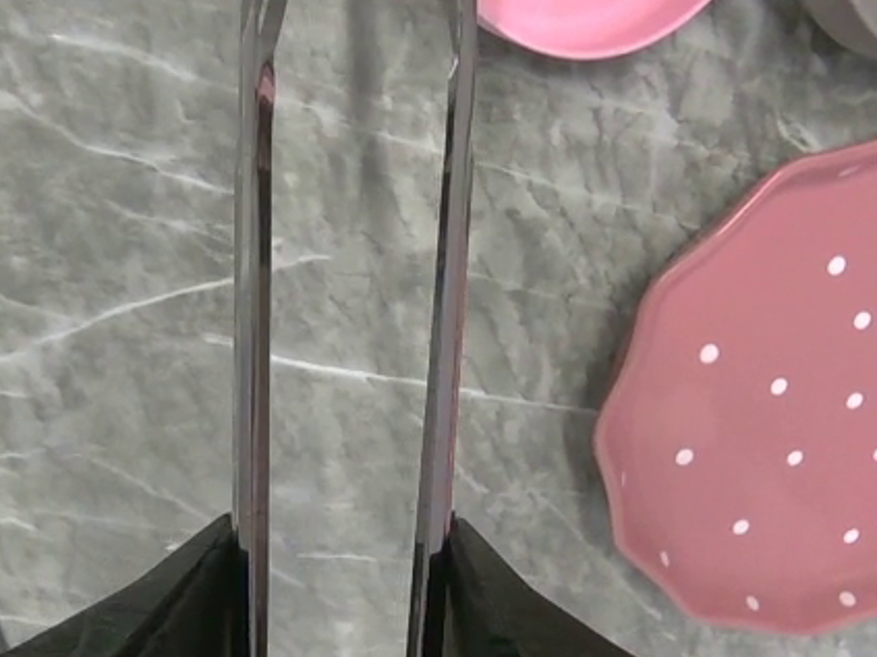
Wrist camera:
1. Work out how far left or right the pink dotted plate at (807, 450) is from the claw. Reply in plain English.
It comes to 171 millimetres right.
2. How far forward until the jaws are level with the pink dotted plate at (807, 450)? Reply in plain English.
Still 112 millimetres.
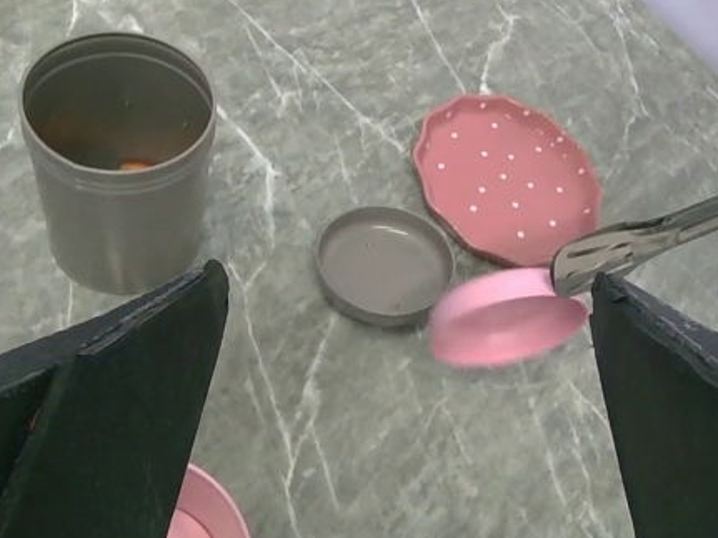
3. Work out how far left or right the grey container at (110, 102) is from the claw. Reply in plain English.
It comes to 213 millimetres left.
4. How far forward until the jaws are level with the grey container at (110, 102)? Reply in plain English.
Still 247 millimetres.
